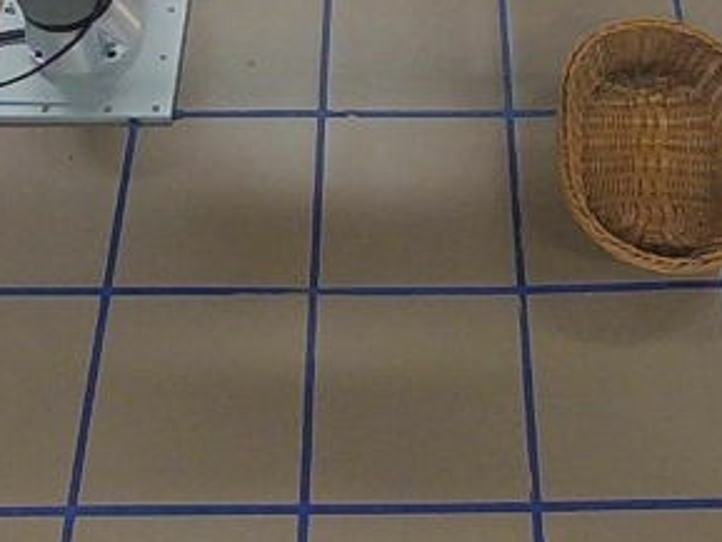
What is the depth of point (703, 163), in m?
1.125
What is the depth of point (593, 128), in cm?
114.8
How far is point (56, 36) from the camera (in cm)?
113.4
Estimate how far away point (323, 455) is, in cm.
97.4
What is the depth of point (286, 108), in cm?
118.6
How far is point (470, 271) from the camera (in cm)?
107.6
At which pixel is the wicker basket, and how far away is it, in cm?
(665, 141), 113.9 cm
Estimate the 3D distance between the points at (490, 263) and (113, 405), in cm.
44.9
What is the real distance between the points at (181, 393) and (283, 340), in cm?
12.3
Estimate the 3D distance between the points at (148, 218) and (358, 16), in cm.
39.2
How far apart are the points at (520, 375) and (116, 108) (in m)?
0.605
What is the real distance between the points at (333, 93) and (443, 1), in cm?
21.1
